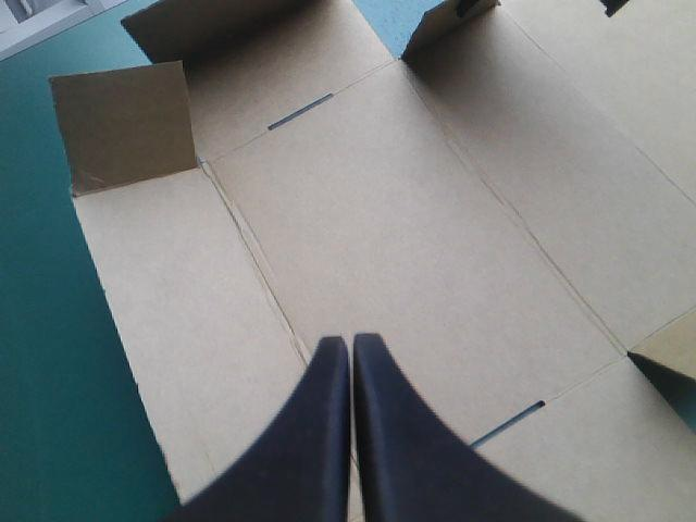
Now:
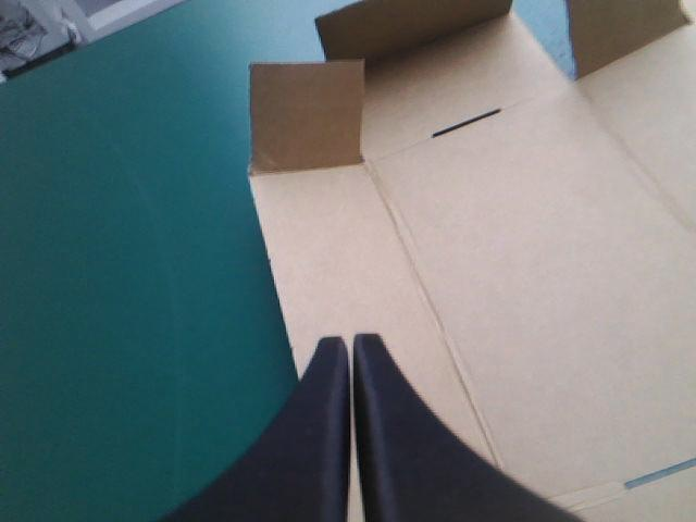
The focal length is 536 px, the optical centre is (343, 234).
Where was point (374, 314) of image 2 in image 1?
[224, 330]
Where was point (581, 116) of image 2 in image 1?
[405, 101]
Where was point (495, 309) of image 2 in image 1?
[340, 302]
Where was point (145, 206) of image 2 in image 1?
out of view
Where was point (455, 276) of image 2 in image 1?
[300, 275]
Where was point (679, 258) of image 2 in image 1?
[497, 230]
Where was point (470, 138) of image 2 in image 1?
[305, 132]
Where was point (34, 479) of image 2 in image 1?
out of view
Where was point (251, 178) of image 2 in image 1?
[75, 201]
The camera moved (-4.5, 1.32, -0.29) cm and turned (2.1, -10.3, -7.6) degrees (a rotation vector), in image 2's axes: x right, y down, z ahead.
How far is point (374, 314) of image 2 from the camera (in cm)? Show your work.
In image 1: (224, 330)
Lens distortion: small
Corrected for the turn = (224, 330) rotated by (-2.1, 10.3, 7.6) degrees = (309, 338)
Parallax in x = 309 - 374 = -65 px
Pixels from centre = 309 - 343 = -34 px
Depth = (focal length * move right - pixels from centre * move ahead) / parallax = (536 * (-4.5) - (-34) * (-0.29)) / (-65) = (-2412 - 9.86) / (-65) = -2421.86 / (-65) = 37.3 cm
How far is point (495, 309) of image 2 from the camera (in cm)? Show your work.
In image 1: (340, 302)
Lens distortion: small
Corrected for the turn = (340, 302) rotated by (-2.1, 10.3, 7.6) degrees = (427, 329)
Parallax in x = 427 - 495 = -68 px
Pixels from centre = 427 - 343 = 84 px
Depth = (focal length * move right - pixels from centre * move ahead) / parallax = (536 * (-4.5) - 84 * (-0.29)) / (-68) = (-2412 - (-24.36)) / (-68) = -2387.64 / (-68) = 35.1 cm
